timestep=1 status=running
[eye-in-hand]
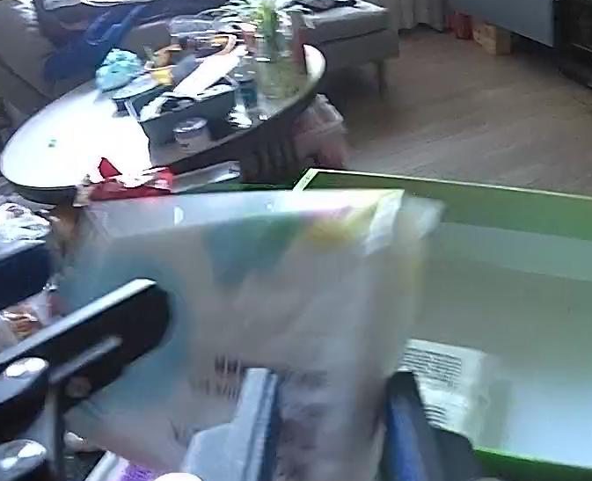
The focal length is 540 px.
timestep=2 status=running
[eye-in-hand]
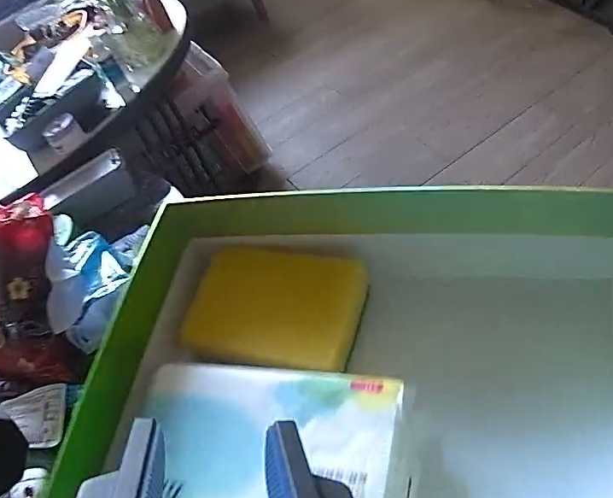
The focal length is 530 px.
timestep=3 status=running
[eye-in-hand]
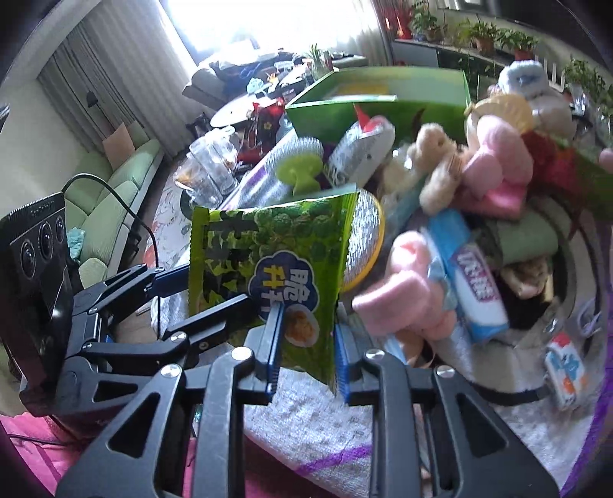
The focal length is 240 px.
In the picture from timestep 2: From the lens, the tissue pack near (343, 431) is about 22.2 cm away.
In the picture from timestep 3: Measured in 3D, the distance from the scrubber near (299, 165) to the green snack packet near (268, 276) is 17.2 cm.
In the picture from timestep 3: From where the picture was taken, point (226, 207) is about 34.3 cm away.
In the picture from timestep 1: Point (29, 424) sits 9.0 cm from the camera.
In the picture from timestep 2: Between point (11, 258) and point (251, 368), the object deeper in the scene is point (11, 258).
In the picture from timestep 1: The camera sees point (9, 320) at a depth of 62.0 cm.
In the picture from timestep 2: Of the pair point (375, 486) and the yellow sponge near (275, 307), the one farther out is the yellow sponge near (275, 307).
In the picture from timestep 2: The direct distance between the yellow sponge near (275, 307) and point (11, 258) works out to 39.1 cm.
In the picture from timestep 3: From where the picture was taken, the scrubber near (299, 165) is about 25.3 cm away.
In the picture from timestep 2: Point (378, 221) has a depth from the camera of 28.2 cm.
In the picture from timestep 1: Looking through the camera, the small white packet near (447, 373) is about 29.1 cm away.
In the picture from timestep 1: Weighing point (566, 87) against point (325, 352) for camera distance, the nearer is point (325, 352).
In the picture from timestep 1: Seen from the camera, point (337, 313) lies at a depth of 12.0 cm.
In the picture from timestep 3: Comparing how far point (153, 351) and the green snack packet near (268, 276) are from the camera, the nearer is point (153, 351).
